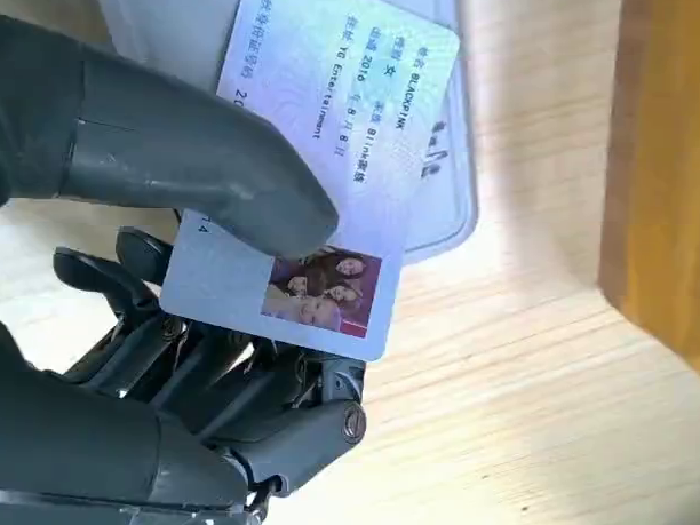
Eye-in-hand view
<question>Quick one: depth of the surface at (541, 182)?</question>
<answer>approximately 0.19 m</answer>
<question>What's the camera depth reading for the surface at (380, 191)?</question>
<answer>approximately 0.13 m</answer>
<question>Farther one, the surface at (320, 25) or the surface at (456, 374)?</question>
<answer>the surface at (456, 374)</answer>
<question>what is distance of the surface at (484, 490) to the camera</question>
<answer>approximately 0.27 m</answer>
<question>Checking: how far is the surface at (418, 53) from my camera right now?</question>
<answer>approximately 0.13 m</answer>
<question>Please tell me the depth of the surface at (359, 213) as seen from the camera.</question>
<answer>approximately 0.13 m</answer>
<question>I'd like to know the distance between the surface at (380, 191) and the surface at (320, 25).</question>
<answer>approximately 0.05 m</answer>
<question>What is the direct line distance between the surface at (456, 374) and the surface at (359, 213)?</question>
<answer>approximately 0.13 m</answer>
